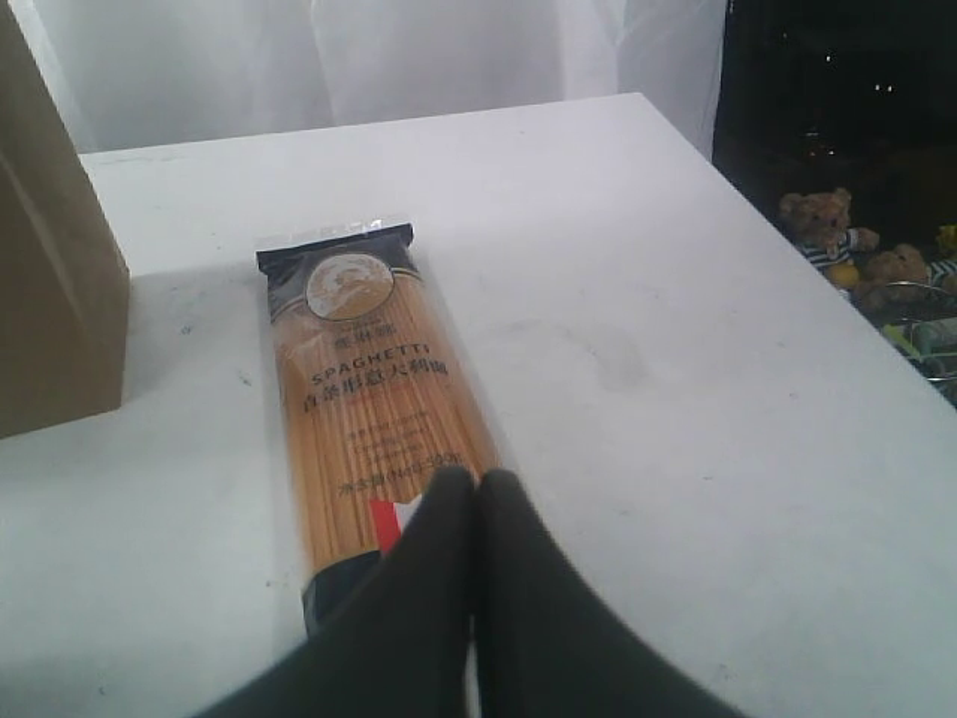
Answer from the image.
Centering the tool tip on the spaghetti packet calls for a sideways translation of 1.6 in to the left.
The forward distance from the fingertips along the gripper's axis to the spaghetti packet is 7.9 in.
